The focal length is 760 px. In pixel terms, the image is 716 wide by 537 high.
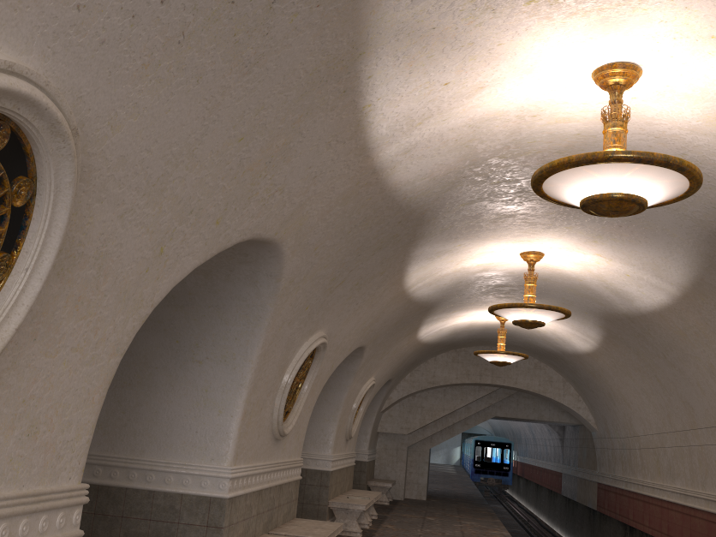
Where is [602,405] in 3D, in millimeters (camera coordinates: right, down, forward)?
(5353, 3002, 16605)

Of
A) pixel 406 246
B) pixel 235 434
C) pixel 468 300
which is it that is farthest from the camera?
pixel 468 300

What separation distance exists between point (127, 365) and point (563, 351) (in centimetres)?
1121

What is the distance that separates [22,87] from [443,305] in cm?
1033

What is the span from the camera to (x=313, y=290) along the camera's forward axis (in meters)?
6.89

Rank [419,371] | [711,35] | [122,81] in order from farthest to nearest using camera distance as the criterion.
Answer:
[419,371], [711,35], [122,81]

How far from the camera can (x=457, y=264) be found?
31.8 feet

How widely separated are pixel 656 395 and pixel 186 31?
449 inches

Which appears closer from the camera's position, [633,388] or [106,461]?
[106,461]

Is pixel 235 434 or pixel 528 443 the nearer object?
pixel 235 434

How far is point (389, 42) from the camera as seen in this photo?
3.99 m

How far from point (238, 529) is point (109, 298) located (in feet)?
12.7

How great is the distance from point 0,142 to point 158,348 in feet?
14.0

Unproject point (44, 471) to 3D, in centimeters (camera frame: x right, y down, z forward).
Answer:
(-141, 91, 340)

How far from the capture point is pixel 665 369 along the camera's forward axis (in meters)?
11.3

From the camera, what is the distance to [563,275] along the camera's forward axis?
1039cm

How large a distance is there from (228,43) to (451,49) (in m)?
1.59

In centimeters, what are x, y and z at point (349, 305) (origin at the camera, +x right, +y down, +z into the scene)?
(-9, 41, 847)

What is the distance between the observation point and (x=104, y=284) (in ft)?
11.5

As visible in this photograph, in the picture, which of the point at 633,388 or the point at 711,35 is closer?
the point at 711,35

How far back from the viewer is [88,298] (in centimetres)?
343

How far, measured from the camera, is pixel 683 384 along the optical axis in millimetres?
10933

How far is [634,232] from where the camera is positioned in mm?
7873
